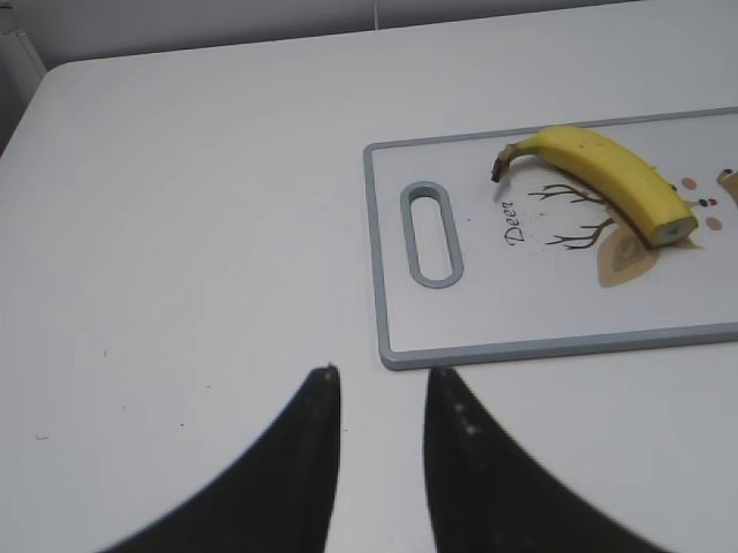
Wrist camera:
Is the surface at [519, 495] in front of the board at [461, 312], as seen from the camera? Return a boolean.
true
Check which of the surface at [353, 273] and the surface at [550, 60] is farther from the camera.
surface at [550, 60]
How much extra distance from the camera does the surface at [286, 97] have compared with the surface at [491, 519] (cm)? Roughly is fine. Leave out the unit.
52
is the surface at [74, 264] closer than 93 cm to the camera
Return a boolean.
true
camera to the surface at [483, 297] distance pls
Report lengths in cm. Roughly is fine. Leave out the unit.
40
dist the surface at [353, 273] to the board at [461, 312] (cm)? Roughly is fine. Leave out the unit.
9
What's the length of the vector from the surface at [483, 297] to the surface at [491, 519] (cm)? Roughly is fine. Leave out the unit.
34
